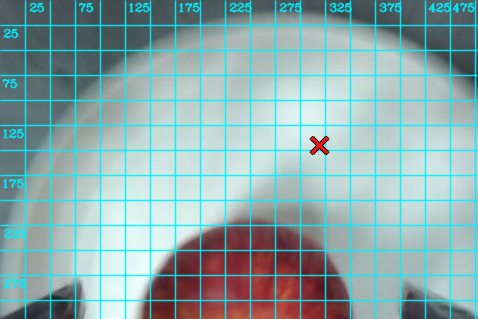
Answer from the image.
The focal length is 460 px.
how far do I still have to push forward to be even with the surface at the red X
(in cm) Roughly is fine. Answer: 6
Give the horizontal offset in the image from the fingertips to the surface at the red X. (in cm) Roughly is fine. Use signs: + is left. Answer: -3
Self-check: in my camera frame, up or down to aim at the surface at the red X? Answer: up
